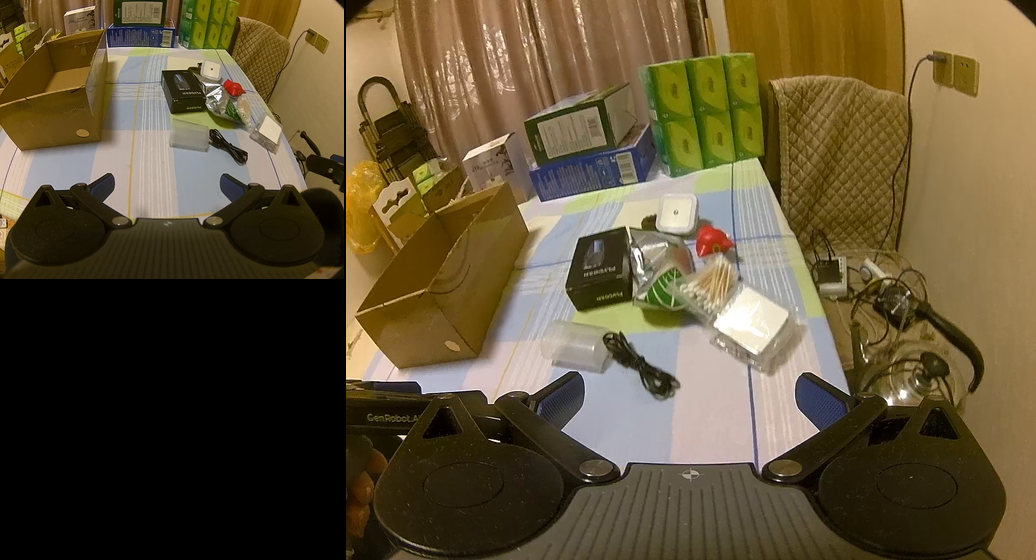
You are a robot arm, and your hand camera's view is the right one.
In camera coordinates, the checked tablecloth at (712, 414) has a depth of 287 mm.
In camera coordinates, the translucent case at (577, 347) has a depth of 340 mm.
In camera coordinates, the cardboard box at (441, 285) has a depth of 319 mm.
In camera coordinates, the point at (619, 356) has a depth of 336 mm.
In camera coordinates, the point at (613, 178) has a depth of 692 mm.
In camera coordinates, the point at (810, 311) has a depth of 361 mm.
